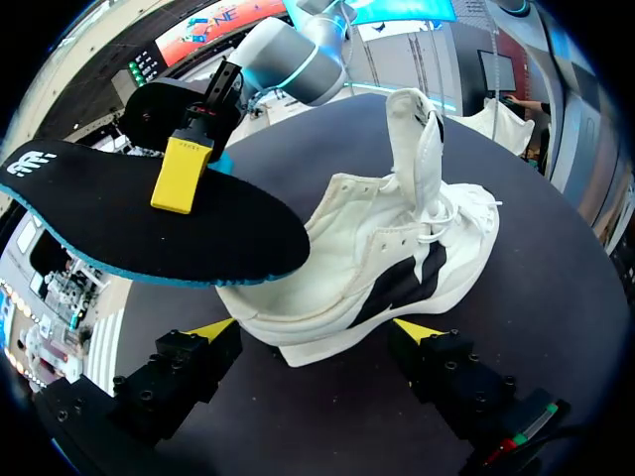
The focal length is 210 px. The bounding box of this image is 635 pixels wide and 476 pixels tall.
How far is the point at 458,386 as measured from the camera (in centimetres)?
4.2

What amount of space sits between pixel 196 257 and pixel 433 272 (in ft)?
0.511

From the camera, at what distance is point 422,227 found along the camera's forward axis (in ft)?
0.409

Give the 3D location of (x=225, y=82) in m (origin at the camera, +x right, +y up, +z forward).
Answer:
(-0.066, 0.117, 0.110)

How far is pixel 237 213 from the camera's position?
0.103 meters

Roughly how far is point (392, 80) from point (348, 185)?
14.906 ft

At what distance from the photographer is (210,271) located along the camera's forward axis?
0.074 metres

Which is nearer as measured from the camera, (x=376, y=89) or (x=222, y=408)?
(x=222, y=408)

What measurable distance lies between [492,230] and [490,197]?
4.5cm

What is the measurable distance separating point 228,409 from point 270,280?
0.641ft

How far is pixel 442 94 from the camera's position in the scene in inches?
41.10

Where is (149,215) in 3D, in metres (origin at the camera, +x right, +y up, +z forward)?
(-0.074, 0.012, 0.072)

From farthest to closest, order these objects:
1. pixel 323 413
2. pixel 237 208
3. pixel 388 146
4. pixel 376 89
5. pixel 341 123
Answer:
pixel 376 89 > pixel 341 123 > pixel 388 146 > pixel 323 413 > pixel 237 208

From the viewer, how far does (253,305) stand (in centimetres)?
12.5

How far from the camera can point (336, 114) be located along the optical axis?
2.080 feet

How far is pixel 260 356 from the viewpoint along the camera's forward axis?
0.199 metres

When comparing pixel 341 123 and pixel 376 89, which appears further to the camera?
pixel 376 89

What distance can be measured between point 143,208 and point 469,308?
26.0 centimetres

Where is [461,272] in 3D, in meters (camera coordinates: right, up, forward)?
(0.127, -0.025, 0.149)

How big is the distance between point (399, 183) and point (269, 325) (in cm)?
14.3

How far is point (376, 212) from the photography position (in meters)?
0.175

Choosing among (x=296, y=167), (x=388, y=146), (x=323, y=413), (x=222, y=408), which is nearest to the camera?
(x=323, y=413)

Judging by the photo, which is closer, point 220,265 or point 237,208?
point 220,265
